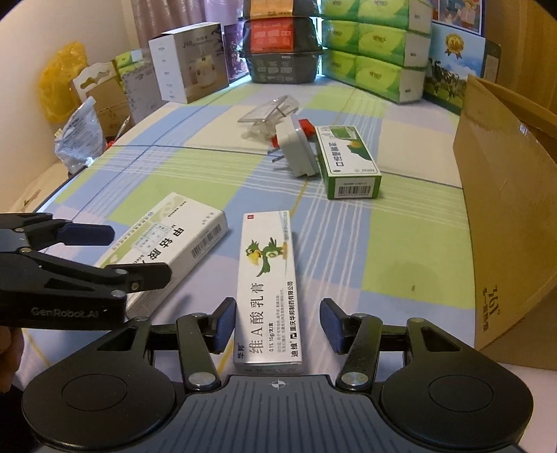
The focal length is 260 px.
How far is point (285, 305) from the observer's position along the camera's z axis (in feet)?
0.44

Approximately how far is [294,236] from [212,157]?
0.19 m

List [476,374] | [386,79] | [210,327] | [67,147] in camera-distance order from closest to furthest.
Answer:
[476,374] → [210,327] → [386,79] → [67,147]

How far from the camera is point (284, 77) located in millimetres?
537

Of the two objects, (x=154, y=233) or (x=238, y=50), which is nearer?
(x=154, y=233)

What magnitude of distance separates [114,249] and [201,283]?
0.09 m

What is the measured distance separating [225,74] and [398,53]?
0.41 meters

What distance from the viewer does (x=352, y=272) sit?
0.20 metres

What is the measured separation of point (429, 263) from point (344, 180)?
113mm

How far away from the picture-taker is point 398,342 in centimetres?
8.7

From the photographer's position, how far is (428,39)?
0.35 metres

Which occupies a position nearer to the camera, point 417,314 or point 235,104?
point 417,314

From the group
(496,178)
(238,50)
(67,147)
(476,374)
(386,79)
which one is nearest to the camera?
(476,374)

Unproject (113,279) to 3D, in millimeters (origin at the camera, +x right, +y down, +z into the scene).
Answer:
(-87, 21, 119)

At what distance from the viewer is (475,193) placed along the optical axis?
214mm

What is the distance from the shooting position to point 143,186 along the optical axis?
313 millimetres

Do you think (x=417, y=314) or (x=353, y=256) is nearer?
(x=417, y=314)

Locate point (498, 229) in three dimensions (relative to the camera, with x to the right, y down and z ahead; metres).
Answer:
(0.173, -0.009, 0.150)

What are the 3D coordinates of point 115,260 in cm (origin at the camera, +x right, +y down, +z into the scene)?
(-13.8, 1.6, 19.3)

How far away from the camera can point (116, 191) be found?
316mm

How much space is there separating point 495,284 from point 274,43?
60.2 cm

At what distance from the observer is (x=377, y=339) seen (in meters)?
0.08

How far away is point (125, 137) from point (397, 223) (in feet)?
1.69
